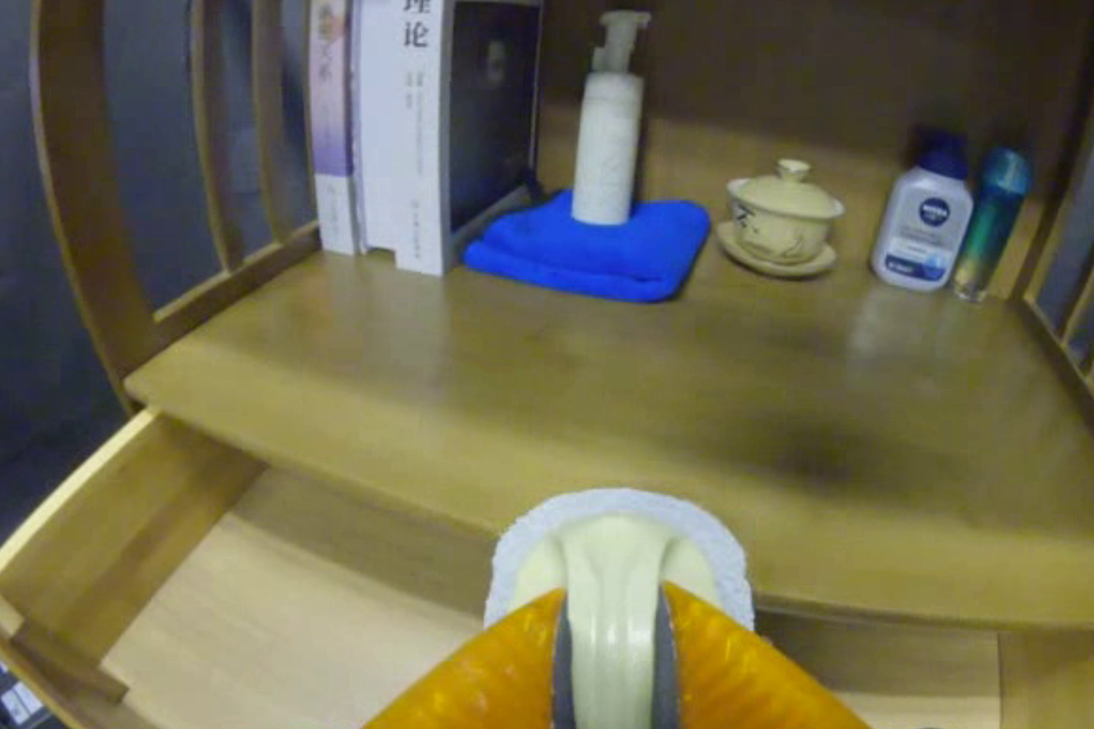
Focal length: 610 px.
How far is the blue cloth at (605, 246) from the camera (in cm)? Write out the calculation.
True size ≈ 14.4 cm
Edge pixels: (480, 236), (698, 254)
Apparent size = √((698 - 480)² + (254 - 236)²) = 219 px
Depth = focal length · true size / apparent size = 610 · 14.4 / 219 = 40.1 cm
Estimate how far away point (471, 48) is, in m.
0.316
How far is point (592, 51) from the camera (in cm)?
41.4
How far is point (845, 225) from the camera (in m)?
0.452
